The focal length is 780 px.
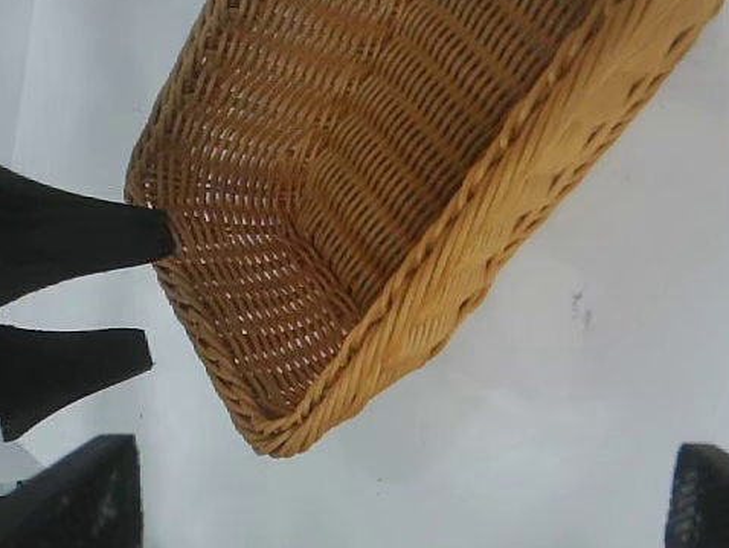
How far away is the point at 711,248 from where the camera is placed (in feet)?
0.882

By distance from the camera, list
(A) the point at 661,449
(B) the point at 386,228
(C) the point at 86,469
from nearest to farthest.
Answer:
(C) the point at 86,469
(A) the point at 661,449
(B) the point at 386,228

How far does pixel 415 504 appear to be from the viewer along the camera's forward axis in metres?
0.354

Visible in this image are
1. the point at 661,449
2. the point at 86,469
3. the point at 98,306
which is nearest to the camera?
the point at 86,469

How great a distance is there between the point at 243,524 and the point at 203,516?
0.038 metres

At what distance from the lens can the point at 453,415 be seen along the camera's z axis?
34.1cm

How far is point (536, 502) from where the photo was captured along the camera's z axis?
12.22 inches

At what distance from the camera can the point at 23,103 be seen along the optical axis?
66.1 cm

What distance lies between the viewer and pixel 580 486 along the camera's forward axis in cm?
29.7

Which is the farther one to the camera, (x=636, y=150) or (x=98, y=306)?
(x=98, y=306)

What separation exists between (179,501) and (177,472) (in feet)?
0.057

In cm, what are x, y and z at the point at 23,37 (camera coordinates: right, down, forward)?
(-28.0, -19.5, 67.1)

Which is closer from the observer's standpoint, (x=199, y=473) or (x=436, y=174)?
(x=436, y=174)

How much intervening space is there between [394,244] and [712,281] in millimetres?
145

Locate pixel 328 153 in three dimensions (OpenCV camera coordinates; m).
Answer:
(-0.018, -0.061, 0.399)

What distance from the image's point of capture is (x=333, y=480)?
1.291 feet

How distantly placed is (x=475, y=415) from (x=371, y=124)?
0.488 ft

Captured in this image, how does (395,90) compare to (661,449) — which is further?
(395,90)

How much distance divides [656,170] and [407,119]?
124 mm

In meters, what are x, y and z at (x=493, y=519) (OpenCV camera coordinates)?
(0.054, 0.103, 0.324)

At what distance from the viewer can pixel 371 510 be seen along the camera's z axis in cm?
37.4

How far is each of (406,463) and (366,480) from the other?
0.092 feet

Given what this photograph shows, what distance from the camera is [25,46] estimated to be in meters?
0.674
